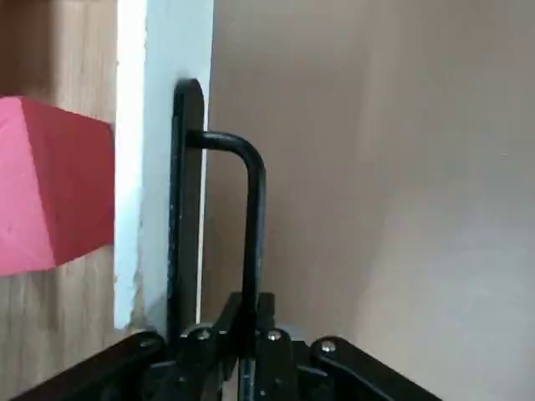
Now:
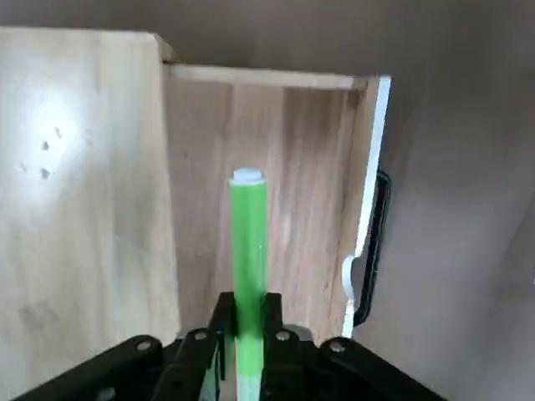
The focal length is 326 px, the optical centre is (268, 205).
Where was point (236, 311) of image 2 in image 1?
on the gripper
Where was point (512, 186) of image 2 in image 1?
out of view
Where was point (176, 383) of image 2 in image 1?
on the gripper
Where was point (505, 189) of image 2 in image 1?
out of view
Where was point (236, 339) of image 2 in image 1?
moved
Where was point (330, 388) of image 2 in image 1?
on the gripper
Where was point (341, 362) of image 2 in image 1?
on the gripper
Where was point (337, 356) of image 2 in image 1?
on the gripper
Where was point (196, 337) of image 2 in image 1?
on the gripper
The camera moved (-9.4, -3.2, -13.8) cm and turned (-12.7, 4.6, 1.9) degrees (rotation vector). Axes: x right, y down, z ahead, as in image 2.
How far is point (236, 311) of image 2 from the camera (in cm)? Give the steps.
In image 1: it moves with the camera, so can't triangulate
Depth ≈ 15.2 cm
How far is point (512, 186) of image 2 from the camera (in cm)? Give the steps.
In image 1: out of view, so can't triangulate
Depth ≈ 39.7 cm
